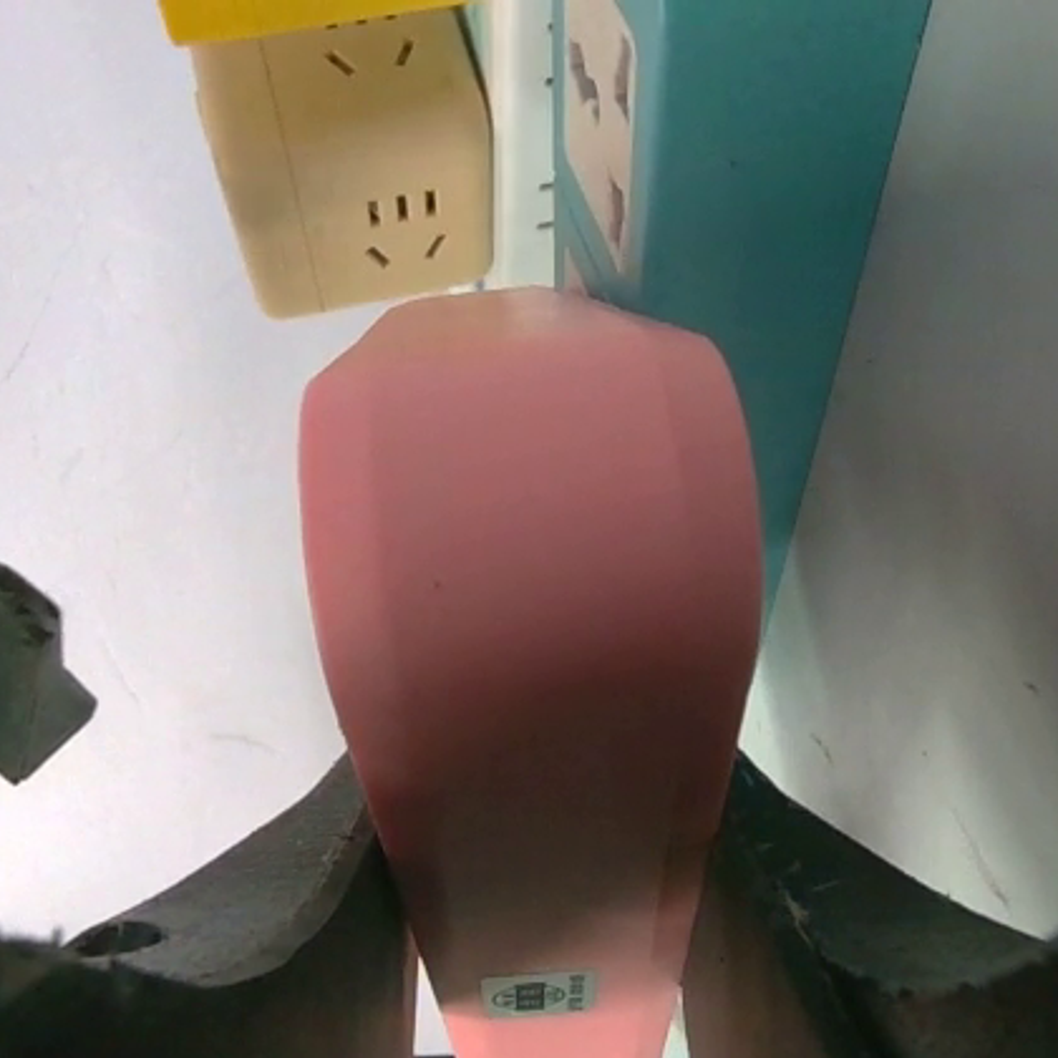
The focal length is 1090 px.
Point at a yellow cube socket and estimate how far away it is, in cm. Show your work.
Location: (346, 114)
Endpoints: (223, 184), (489, 140)
Size in pixels = √((489 − 223)² + (184 − 140)²) = 270 px
Real size ≈ 5.6 cm
Depth = focal length × real size / size in pixels = 1090 × 5.6 / 270 = 22.6 cm
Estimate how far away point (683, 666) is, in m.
0.09
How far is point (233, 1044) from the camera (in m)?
0.05
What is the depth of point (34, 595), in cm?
18.5
